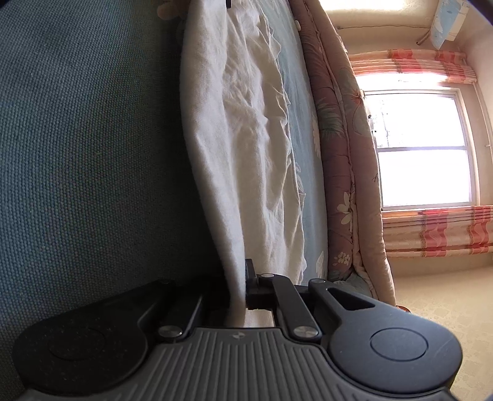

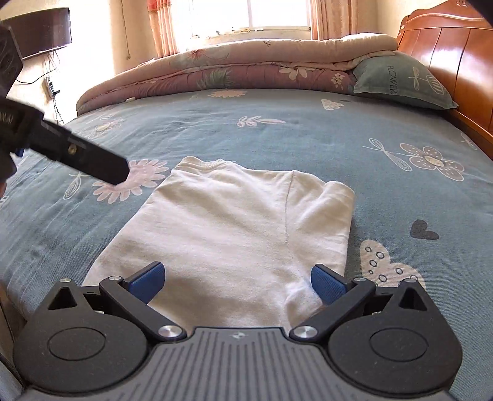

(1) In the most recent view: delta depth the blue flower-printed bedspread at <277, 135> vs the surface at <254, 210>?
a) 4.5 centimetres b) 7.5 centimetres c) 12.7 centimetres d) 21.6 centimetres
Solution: d
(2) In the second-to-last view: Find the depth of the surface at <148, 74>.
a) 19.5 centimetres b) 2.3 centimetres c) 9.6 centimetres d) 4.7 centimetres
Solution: c
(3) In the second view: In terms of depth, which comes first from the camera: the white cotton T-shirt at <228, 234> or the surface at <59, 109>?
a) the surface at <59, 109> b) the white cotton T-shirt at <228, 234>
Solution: b
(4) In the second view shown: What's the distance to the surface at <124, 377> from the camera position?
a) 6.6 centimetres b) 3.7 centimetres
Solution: b
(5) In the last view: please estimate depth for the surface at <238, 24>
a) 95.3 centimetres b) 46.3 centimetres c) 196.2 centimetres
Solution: c
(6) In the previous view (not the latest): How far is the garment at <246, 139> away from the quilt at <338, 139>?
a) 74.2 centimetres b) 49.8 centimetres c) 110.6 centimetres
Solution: a
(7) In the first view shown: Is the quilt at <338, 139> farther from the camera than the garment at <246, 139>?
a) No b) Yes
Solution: b
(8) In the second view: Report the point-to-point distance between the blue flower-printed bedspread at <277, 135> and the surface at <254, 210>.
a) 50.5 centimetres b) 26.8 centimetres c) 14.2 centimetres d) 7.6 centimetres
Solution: b
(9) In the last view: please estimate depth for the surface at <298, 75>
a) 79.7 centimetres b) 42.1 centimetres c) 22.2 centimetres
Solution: a
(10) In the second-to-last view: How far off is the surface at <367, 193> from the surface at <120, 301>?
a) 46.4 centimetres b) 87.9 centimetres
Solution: b
